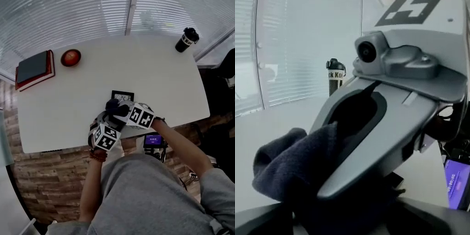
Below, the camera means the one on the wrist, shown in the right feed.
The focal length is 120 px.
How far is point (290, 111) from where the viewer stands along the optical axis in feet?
1.395

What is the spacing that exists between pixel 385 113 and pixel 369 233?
109 mm

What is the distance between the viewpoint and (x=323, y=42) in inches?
31.36

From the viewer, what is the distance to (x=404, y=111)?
0.302 ft

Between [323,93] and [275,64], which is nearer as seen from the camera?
[275,64]

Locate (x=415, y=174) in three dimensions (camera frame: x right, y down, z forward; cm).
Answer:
(9.9, 8.2, 15.7)

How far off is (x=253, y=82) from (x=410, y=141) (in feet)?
2.104

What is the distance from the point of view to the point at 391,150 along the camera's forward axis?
0.079 meters

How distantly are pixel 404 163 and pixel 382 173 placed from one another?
0.387 ft

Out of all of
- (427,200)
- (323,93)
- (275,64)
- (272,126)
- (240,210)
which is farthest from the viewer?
(323,93)

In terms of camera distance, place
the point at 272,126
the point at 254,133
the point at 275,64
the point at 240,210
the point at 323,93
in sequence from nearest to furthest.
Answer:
the point at 240,210 < the point at 254,133 < the point at 272,126 < the point at 275,64 < the point at 323,93

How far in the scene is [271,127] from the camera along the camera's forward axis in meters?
0.277

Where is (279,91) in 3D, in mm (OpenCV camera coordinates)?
(-385, -156, 566)

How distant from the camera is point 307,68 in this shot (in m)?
0.704

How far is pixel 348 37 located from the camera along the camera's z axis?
1.055 metres

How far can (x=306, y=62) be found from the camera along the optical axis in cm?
69.2

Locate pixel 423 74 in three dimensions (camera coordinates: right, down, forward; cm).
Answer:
(6.0, -3.9, 9.6)

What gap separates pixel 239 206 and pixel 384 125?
0.174 meters

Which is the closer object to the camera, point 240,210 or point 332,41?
point 240,210

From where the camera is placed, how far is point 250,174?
116 millimetres

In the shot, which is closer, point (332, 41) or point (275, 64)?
point (275, 64)

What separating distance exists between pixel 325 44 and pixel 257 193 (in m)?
0.968

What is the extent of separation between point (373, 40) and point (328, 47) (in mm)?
891
